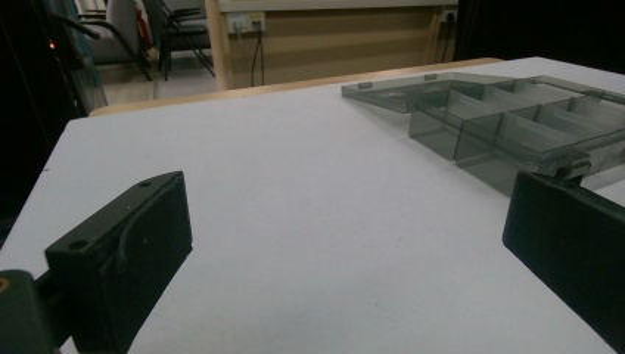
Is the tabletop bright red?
No, it's white.
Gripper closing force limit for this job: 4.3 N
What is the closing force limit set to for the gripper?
The gripper's closing force limit is 4.3 N.
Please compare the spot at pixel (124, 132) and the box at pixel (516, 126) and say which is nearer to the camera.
the box at pixel (516, 126)
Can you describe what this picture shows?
Two dark gripper fingers reach over a white table with an open, see-through grey compartment box on it, and chairs stand in the background.
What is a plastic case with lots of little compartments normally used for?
Sorting and storing small items.
